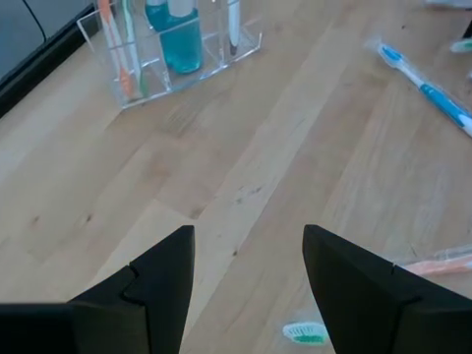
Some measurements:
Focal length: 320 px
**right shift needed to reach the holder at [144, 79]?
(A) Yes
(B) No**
(B) No

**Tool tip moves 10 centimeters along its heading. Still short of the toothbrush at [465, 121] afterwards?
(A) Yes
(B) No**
(A) Yes

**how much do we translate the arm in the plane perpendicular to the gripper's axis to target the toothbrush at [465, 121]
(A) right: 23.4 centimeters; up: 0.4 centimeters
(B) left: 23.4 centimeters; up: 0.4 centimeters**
(A) right: 23.4 centimeters; up: 0.4 centimeters

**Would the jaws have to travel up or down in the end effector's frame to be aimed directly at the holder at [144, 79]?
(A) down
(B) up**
(B) up

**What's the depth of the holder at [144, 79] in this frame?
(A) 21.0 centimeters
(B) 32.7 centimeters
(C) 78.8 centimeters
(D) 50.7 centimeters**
(B) 32.7 centimeters

